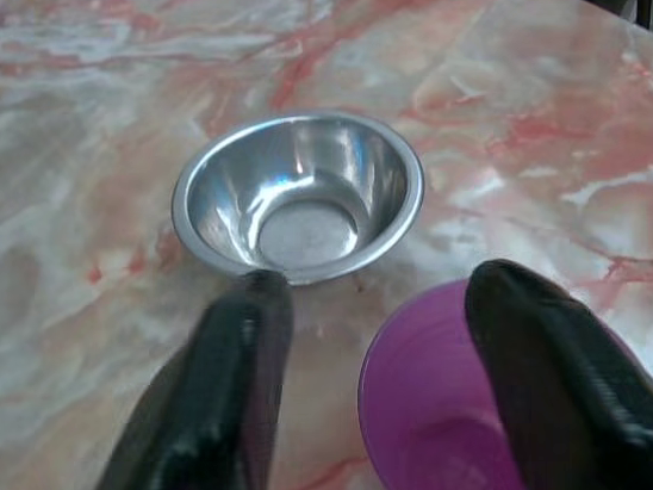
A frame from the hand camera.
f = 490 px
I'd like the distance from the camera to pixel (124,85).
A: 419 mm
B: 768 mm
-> A
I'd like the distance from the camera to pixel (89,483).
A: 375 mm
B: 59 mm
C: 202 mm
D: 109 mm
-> C
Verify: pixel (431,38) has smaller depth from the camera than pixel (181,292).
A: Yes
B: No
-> B
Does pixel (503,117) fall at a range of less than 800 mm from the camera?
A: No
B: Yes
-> B
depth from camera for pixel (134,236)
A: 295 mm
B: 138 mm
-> A
